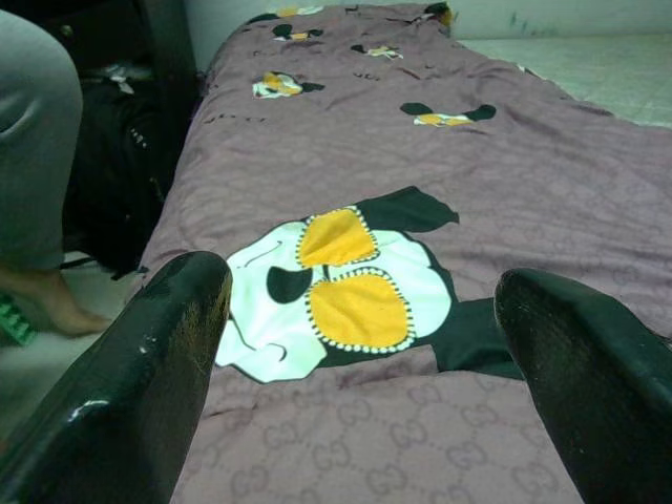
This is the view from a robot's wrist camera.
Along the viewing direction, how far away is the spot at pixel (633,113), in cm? 70.4
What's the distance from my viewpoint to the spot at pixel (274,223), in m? 0.389
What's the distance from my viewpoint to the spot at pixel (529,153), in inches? 20.0
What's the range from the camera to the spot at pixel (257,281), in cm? 31.7
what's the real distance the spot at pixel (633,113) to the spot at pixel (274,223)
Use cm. 66.1
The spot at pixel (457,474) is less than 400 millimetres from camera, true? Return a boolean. true
